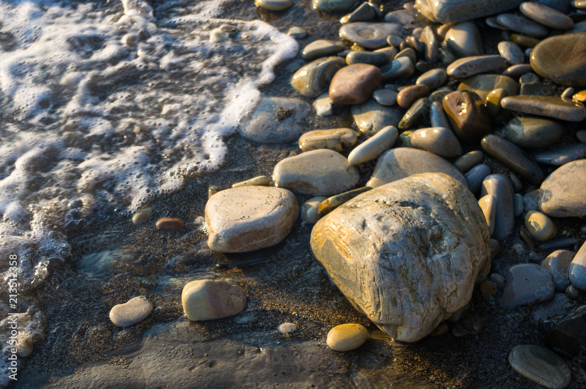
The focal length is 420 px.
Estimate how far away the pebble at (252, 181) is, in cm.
321.7
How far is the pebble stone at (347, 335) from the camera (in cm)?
228.5
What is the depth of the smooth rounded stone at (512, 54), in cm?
361.5
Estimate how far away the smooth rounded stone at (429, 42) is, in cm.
391.4
